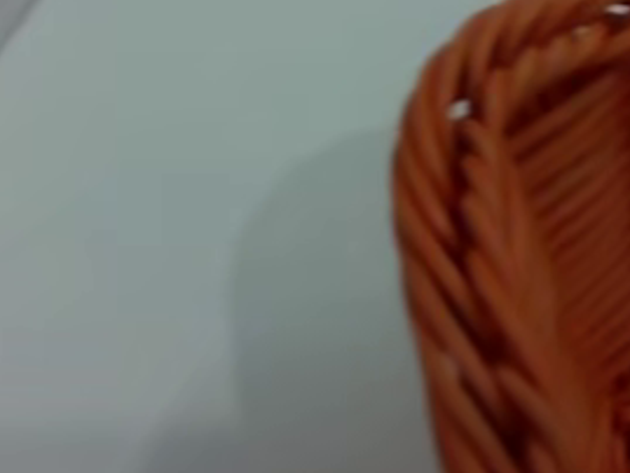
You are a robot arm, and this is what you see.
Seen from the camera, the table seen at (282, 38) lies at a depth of 14 inches.
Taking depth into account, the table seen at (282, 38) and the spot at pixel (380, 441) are 4 inches apart.
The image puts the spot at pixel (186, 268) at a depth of 13 inches.
